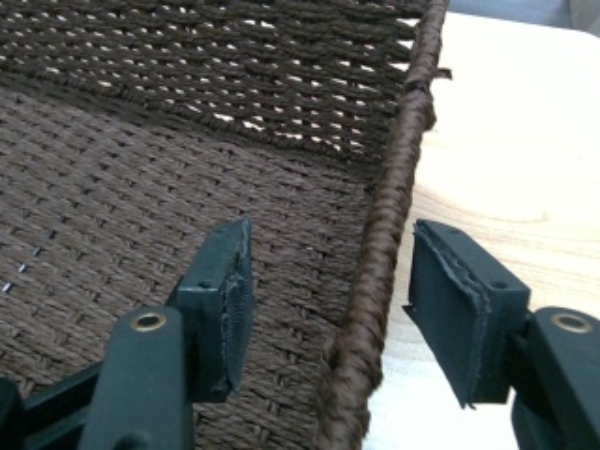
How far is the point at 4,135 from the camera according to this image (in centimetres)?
27.0

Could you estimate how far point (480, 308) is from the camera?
73mm

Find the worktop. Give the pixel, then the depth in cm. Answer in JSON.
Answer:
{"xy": [520, 141], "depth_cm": 29.2}

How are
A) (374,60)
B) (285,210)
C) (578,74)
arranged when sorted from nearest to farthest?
1. (374,60)
2. (285,210)
3. (578,74)

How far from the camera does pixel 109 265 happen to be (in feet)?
0.71

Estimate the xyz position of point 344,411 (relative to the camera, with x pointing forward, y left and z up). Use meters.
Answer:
(0.074, -0.008, -0.034)

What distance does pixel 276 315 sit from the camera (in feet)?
0.67

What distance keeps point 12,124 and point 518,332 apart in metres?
0.32

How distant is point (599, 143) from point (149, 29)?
31.6 cm

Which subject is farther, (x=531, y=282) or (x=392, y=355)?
(x=531, y=282)

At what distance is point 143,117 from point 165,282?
0.433 feet

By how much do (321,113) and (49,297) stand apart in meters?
0.18

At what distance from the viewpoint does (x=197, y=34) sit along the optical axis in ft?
0.78

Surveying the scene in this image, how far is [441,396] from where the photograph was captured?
19.1 centimetres

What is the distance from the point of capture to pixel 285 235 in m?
0.23

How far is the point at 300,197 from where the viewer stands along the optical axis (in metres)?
0.25

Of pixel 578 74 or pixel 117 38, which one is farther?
pixel 578 74

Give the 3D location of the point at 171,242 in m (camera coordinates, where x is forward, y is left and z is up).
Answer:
(0.226, 0.071, -0.010)
